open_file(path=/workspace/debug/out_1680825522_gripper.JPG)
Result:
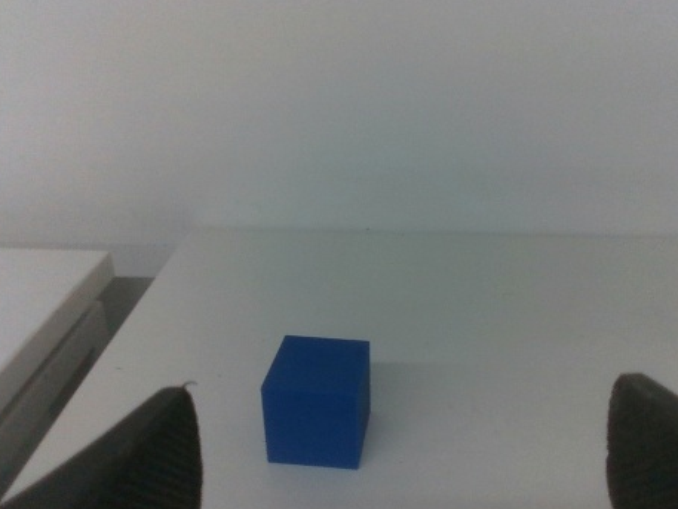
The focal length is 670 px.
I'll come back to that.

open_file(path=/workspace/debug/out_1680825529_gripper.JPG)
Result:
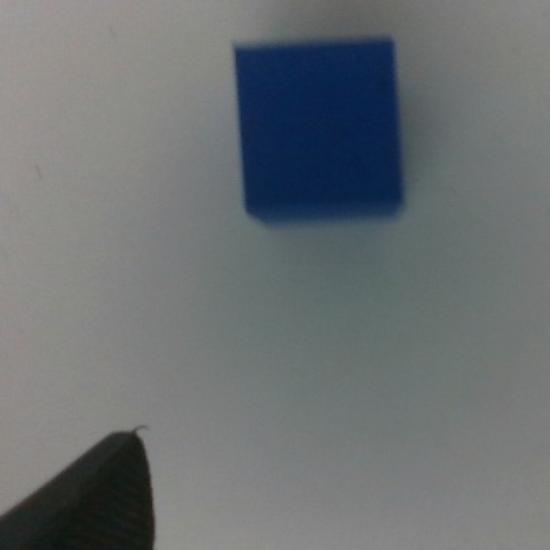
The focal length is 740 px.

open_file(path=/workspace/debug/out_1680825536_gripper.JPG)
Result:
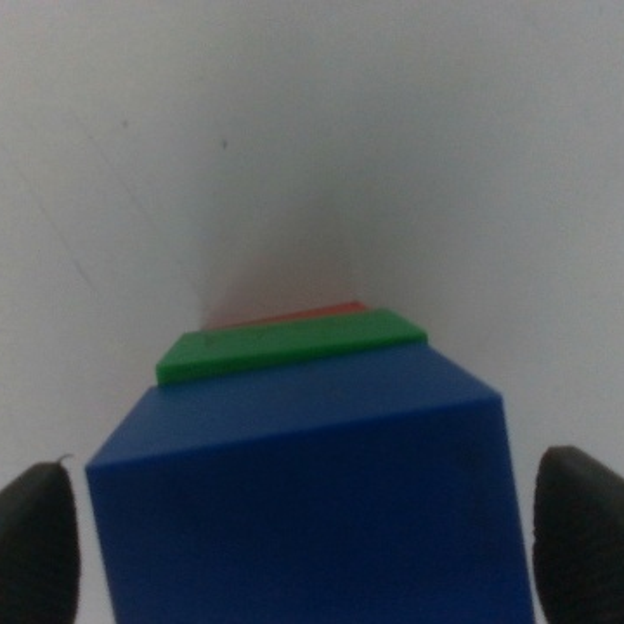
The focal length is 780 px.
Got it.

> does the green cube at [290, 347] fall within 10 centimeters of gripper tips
Yep
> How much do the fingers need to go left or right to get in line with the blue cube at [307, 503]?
Left: 0.1 centimeters
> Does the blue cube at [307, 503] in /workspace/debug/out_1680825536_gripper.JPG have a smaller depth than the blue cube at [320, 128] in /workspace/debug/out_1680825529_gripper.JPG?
Yep
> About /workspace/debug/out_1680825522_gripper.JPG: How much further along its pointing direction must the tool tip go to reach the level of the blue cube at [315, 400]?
19.2 centimeters
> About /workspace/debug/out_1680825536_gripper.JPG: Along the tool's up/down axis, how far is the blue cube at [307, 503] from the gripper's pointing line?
Up: 0.1 centimeters
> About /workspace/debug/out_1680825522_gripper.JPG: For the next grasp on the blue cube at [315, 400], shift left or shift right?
Left
